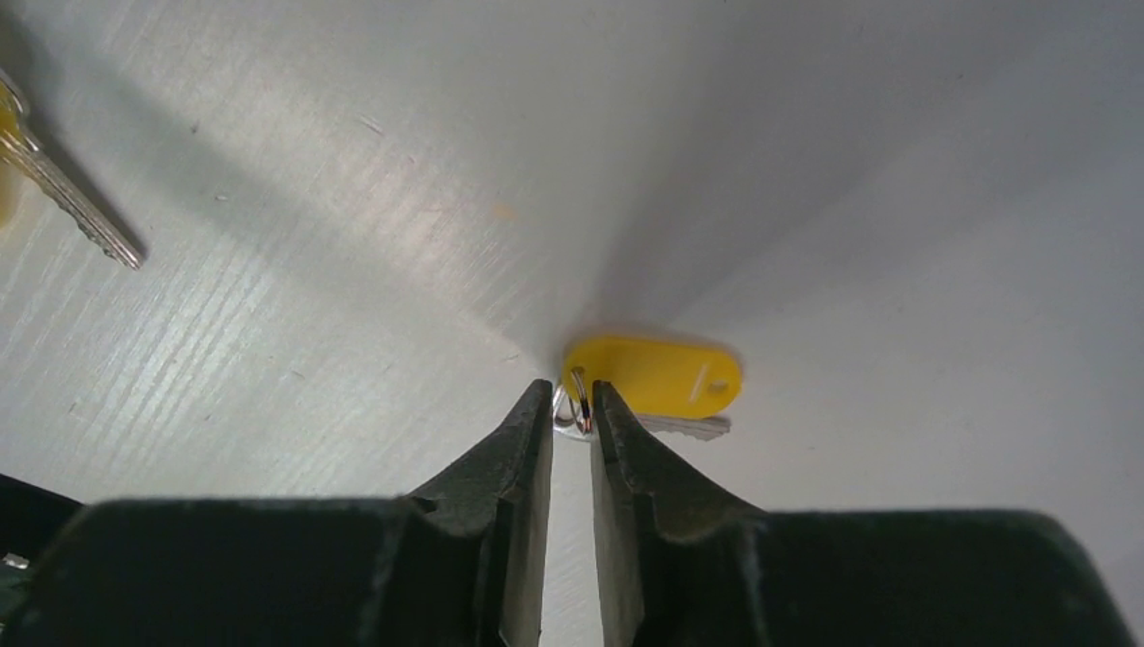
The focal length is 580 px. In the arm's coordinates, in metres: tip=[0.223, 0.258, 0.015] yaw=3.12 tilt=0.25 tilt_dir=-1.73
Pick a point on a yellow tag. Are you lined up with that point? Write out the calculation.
Yellow tag: at (661, 375)
Spot straight below the gripper: (569, 376)
Gap right in the picture: about 0.025 m
Gap up in the picture: about 0.000 m
Picture right, in the arm's axes = (cos(yaw), sin(yaw)) = (cos(3.12), sin(3.12)) = (-1.000, 0.022)
Picture up, in the arm's axes = (-sin(yaw), cos(yaw)) = (-0.022, -1.000)
Move = gap right * picture right + gap up * picture up = 0.025 * (-1.000, 0.022) + 0.000 * (-0.022, -1.000) = (-0.025, 0.001) m
New position = tip + move = (0.223, 0.258) + (-0.025, 0.001) = (0.198, 0.259) m
Distance to move = sqrt((-0.025)^2 + 0.001^2) = 0.025 m
Lined up (within 0.02 m)? 0.025 >= 0.02, so no
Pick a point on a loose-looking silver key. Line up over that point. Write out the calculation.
Loose-looking silver key: at (73, 202)
Spot straight below the gripper: (569, 376)
Gap right in the picture: about -0.104 m
Gap up in the picture: about 0.051 m
Picture right, in the arm's axes = (cos(yaw), sin(yaw)) = (cos(3.12), sin(3.12)) = (-1.000, 0.022)
Picture up, in the arm's axes = (-sin(yaw), cos(yaw)) = (-0.022, -1.000)
Move = gap right * picture right + gap up * picture up = -0.104 * (-1.000, 0.022) + 0.051 * (-0.022, -1.000) = (0.103, -0.053) m
New position = tip + move = (0.223, 0.258) + (0.103, -0.053) = (0.326, 0.205) m
Distance to move = sqrt(0.103^2 + (-0.053)^2) = 0.116 m
Lined up before the move (within 0.02 m)? 0.116 >= 0.02, so no
